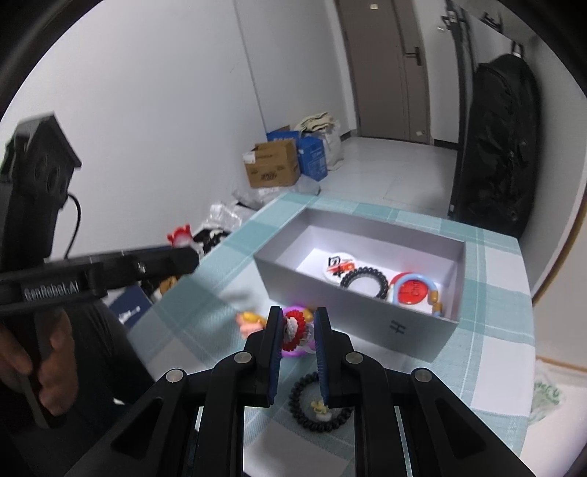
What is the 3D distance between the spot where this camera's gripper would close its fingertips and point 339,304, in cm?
5.2

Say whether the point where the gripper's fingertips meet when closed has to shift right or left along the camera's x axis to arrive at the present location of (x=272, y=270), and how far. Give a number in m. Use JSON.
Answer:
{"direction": "left", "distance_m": 0.024}

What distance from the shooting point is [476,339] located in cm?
15.0

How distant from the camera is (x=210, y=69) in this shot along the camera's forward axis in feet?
2.611

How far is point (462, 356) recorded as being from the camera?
0.476 feet

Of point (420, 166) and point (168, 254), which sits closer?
point (168, 254)

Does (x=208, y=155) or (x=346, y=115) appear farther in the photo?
(x=346, y=115)

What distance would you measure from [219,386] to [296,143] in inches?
51.83

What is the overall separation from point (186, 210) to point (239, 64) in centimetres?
89.3

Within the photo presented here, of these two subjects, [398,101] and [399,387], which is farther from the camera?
[398,101]

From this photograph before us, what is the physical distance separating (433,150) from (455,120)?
434mm

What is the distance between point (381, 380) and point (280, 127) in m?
1.606

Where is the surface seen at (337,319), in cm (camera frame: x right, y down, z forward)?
(3.3, 5.5, 18.7)

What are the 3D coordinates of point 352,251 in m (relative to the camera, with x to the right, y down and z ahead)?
(0.062, -0.004, 0.257)

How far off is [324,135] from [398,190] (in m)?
0.594

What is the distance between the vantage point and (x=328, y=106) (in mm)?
1782

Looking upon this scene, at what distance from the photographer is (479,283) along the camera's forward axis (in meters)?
0.195

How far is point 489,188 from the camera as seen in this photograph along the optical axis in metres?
0.316

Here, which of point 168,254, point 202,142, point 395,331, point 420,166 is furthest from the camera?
point 420,166

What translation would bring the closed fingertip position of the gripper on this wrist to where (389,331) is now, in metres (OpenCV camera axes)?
(0.067, 0.022, 0.027)

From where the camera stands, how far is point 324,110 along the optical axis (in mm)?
1754

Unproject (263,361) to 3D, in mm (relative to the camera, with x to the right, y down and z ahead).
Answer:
(-13, 40, 77)

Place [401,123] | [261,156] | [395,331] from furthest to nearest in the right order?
[401,123]
[261,156]
[395,331]

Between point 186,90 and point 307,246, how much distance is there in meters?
1.052

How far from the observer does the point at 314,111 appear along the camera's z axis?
5.379ft

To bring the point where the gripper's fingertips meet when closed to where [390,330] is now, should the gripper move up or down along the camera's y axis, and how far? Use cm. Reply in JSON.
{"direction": "down", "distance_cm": 2.1}

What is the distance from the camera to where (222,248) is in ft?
1.072
